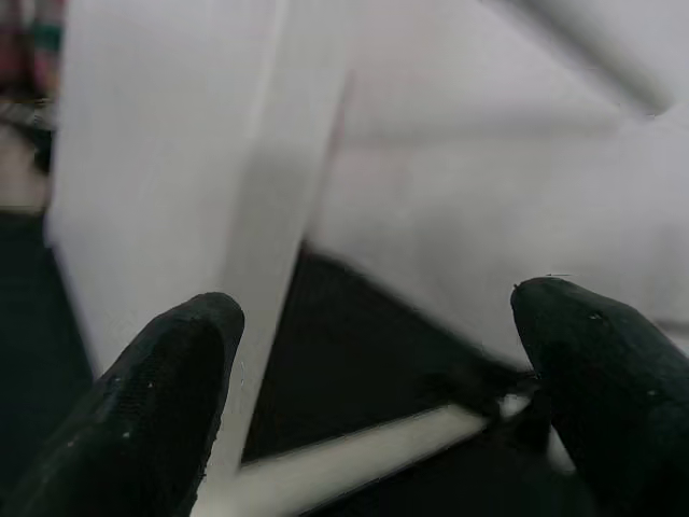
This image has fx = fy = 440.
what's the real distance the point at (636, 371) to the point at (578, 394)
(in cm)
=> 1.2 cm.
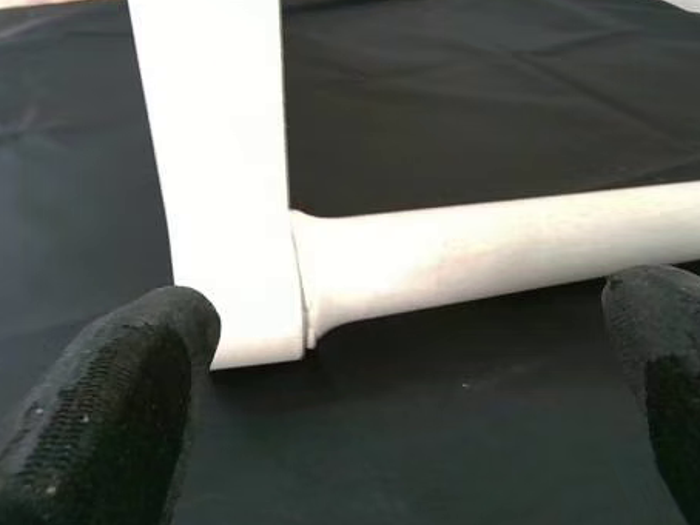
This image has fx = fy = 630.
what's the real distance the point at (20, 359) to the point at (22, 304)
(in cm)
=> 3.9 cm.
